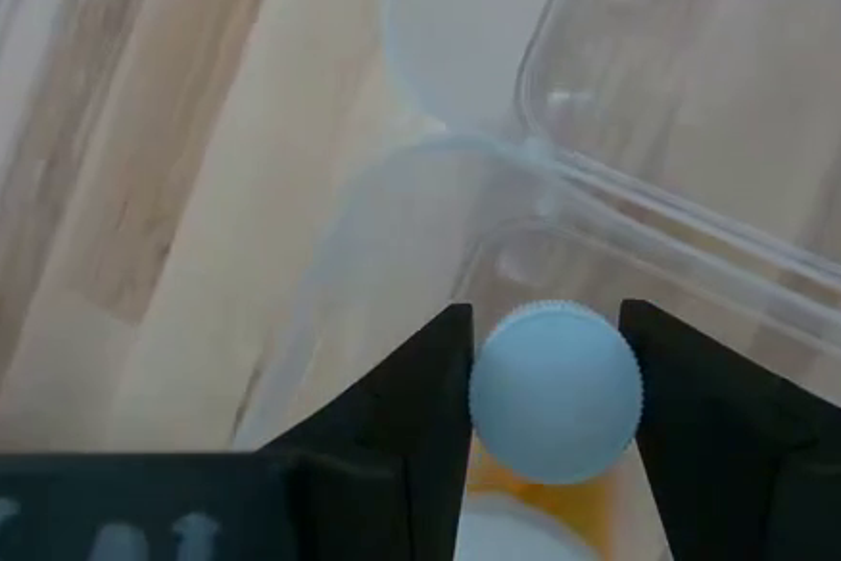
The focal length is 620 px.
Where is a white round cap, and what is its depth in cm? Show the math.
Pixel: (555, 390)
Endpoints: (493, 455), (617, 332)
Size in the image = sqrt((617 - 493)^2 + (455 - 332)^2) = 175 px
True size ≈ 2.6 cm
Distance from the camera = focal length * true size / size in the image = 620 * 2.6 / 175 = 9.2 cm
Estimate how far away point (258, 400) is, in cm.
20.1
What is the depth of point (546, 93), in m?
0.185
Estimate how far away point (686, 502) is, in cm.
7.9
